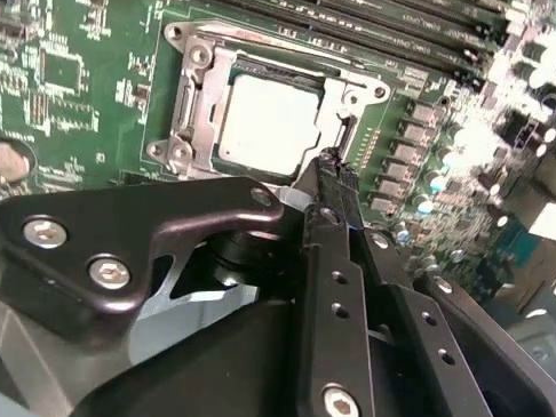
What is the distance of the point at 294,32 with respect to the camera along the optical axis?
193 mm

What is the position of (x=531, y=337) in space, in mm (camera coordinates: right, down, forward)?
(124, 63, 215)

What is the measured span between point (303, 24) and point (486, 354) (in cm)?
14.8

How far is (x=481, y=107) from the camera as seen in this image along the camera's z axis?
0.21 meters

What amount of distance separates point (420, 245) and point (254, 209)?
0.17 meters

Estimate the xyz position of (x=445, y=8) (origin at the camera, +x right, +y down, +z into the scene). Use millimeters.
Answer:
(70, -84, 187)

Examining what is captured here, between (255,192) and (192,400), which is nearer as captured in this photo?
(192,400)

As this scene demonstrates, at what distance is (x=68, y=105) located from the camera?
0.21 meters

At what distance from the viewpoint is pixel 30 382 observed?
70mm

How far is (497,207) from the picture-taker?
241 mm

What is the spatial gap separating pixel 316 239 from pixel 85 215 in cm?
5.1

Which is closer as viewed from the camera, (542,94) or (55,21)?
(55,21)

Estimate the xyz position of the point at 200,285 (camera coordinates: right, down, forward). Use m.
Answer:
(-0.018, 0.018, 0.107)

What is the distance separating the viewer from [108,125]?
0.701 ft

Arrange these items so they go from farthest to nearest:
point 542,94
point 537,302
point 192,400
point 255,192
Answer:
point 537,302 > point 542,94 > point 255,192 > point 192,400

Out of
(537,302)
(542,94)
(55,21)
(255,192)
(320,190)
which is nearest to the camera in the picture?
(255,192)

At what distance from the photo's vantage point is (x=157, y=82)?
0.669 feet

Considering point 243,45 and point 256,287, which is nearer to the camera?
point 256,287

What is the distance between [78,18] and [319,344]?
0.18 metres

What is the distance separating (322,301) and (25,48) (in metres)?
0.18

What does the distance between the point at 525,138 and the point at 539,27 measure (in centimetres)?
5.0

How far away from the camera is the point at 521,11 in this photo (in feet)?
0.54

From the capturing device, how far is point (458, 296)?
11.3cm
